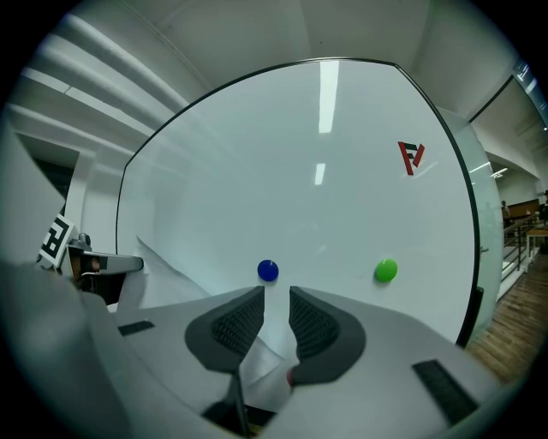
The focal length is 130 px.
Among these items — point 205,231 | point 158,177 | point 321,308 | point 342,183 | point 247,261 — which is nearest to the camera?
point 321,308

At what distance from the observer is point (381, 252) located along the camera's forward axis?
0.131 meters

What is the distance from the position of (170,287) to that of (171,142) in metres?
0.376

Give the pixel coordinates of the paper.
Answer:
(270, 353)

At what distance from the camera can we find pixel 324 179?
16.0 cm

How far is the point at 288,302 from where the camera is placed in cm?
15.6

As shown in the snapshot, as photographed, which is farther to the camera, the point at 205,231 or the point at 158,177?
the point at 158,177

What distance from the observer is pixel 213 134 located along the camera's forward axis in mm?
225

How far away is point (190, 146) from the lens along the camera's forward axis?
242 millimetres

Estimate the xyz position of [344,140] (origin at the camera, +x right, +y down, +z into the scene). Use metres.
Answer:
(0.101, -0.117, 0.156)

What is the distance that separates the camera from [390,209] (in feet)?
0.434

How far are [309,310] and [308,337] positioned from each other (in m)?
0.022

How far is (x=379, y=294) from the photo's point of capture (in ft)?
0.408

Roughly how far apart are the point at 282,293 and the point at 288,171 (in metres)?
0.168

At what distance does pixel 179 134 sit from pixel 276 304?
0.454 meters

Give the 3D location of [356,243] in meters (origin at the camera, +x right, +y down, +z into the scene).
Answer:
(0.099, 0.027, 0.141)

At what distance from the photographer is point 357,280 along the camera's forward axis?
13.6 centimetres

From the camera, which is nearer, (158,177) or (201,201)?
(201,201)

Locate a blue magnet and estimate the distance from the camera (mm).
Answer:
(267,271), 164 mm
